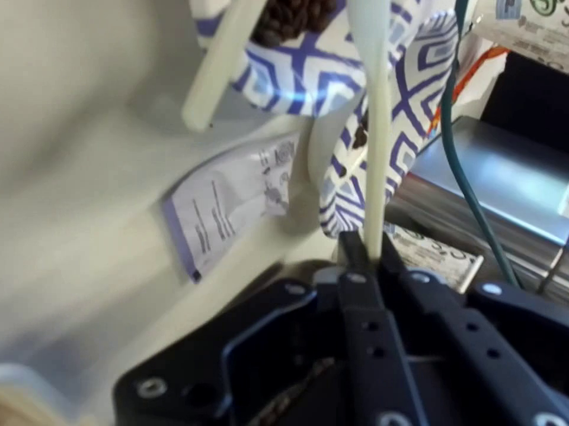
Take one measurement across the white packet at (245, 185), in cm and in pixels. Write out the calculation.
Physical size ≈ 7.6 cm
Edge pixels: (173, 242), (296, 145)
Apparent size = √((296 - 173)² + (242 - 145)²) = 157 px
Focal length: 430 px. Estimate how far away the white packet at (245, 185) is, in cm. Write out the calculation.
Distance from the camera = focal length × physical size / apparent size = 430 × 7.6 / 157 = 20.8 cm
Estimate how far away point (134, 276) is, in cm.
19.0
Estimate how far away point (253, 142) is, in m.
0.210
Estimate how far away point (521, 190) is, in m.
0.460
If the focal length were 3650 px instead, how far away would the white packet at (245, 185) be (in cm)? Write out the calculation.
Distance from the camera = focal length × physical size / apparent size = 3650 × 7.6 / 157 = 176.7 cm
